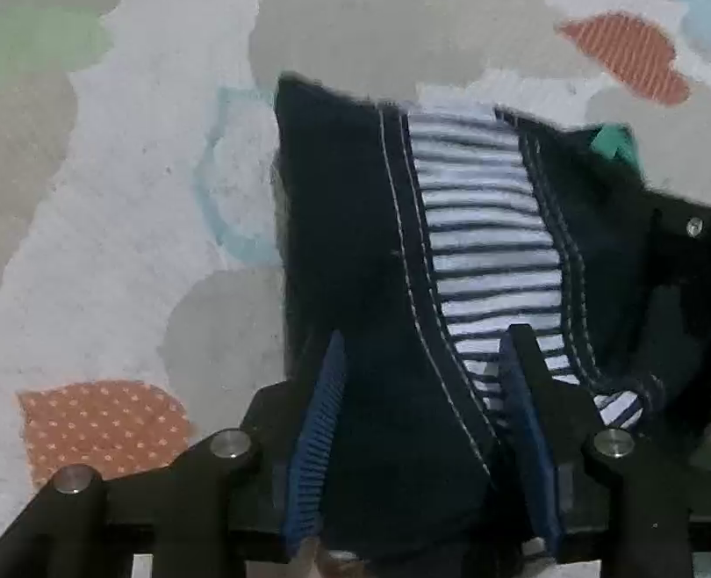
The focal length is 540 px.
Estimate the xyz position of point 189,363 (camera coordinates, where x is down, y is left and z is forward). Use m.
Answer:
(0.026, 0.055, 0.172)

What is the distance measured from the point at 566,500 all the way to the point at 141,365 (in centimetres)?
14.1

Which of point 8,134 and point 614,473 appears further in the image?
point 8,134

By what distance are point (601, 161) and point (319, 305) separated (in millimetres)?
110

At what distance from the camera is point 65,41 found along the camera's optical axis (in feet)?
0.763

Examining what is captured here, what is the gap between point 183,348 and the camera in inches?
6.88

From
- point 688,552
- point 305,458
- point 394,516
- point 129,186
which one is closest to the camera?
point 688,552

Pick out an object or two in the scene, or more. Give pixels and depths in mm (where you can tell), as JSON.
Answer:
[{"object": "pants", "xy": [373, 242]}, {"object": "bed blanket", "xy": [57, 152], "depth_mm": 202}]

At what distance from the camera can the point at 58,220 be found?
0.620 ft

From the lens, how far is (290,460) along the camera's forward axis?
81 mm

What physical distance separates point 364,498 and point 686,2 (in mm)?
422

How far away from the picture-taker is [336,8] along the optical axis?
10.42 inches

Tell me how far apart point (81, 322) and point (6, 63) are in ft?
0.520

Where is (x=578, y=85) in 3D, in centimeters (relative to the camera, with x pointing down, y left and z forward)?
(-11.0, -12.2, 26.4)

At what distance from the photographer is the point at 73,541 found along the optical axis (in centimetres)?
6.2

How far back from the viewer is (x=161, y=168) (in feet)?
0.674

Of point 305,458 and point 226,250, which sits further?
point 226,250

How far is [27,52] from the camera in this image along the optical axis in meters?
0.226
